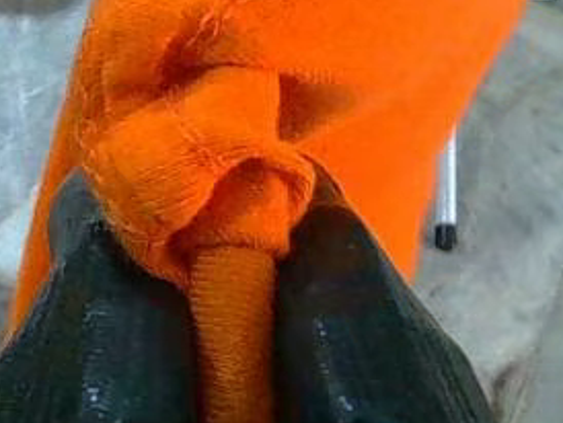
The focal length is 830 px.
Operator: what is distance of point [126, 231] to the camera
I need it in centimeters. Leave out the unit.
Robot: 6.6
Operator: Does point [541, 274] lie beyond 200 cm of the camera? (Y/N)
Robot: N
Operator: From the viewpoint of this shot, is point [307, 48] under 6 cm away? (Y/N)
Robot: N
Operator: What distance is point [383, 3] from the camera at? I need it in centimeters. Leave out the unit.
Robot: 8.5
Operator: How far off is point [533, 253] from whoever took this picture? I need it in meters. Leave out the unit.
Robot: 1.089
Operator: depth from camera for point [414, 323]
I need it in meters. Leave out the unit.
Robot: 0.065
